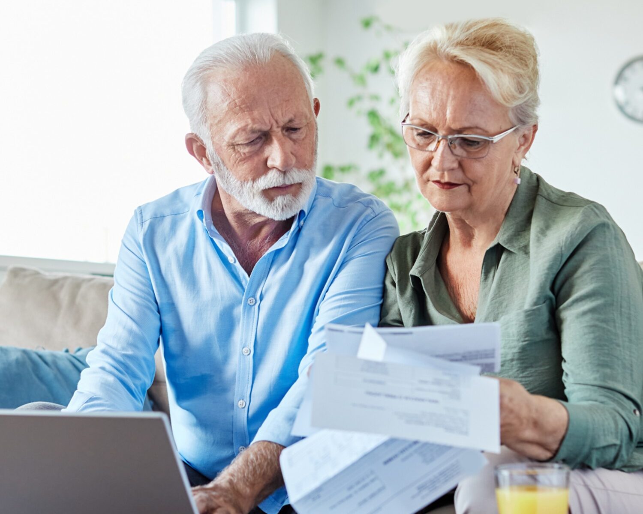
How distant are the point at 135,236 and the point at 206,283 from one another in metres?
0.23

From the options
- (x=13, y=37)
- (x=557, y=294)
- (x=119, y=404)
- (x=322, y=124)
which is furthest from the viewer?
(x=322, y=124)

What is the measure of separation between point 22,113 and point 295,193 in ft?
6.98

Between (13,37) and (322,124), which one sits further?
(322,124)

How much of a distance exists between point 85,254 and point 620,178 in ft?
9.20

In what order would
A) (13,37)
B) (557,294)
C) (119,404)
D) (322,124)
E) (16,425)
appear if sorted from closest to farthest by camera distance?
(16,425) → (557,294) → (119,404) → (13,37) → (322,124)

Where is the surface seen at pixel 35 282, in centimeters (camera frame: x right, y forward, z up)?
(-94, 252, -8)

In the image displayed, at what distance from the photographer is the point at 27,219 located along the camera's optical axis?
337 centimetres

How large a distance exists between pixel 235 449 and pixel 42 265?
6.66 feet

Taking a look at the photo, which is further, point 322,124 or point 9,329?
point 322,124

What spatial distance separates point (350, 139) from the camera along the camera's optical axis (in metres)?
4.94

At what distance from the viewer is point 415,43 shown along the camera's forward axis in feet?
4.96

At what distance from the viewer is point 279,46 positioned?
1748 millimetres

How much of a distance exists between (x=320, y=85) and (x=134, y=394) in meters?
3.58

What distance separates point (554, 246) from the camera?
131 cm

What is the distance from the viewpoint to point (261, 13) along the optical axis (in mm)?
4480

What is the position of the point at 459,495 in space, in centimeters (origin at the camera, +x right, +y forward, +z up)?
(20, 114, -35)

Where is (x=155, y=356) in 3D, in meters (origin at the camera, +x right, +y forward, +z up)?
(-0.48, 2.24, -0.29)

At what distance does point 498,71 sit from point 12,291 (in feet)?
5.84

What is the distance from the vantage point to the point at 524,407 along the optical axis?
1018mm

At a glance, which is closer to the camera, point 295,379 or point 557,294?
point 557,294

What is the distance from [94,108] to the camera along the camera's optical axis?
12.1 ft

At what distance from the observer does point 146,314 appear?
1741 millimetres
